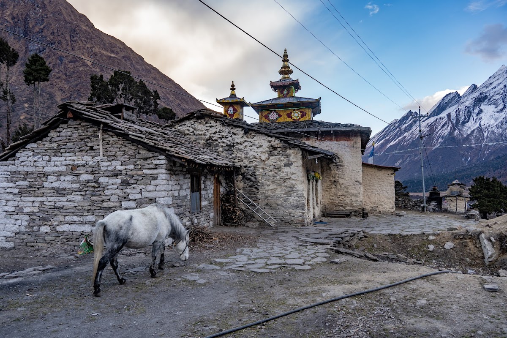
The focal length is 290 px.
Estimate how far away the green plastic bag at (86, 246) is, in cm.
529.7
